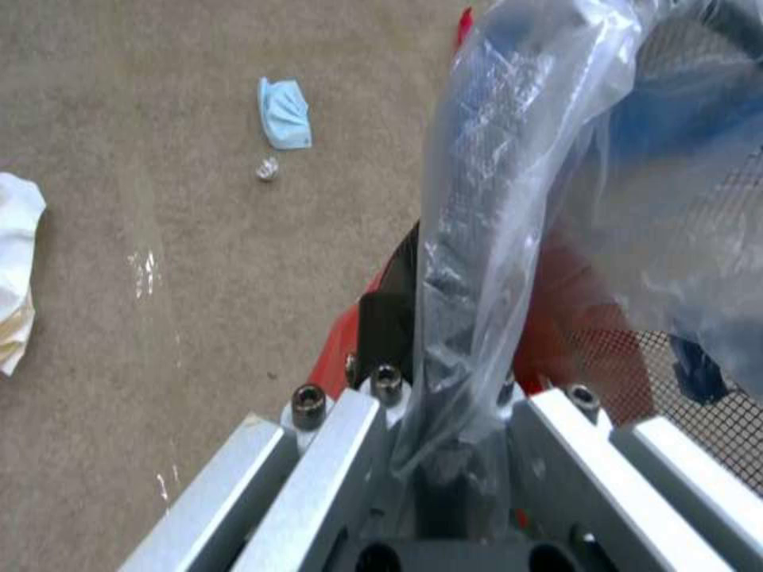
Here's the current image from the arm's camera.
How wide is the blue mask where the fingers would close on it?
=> 78 mm
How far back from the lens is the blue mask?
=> 643 mm
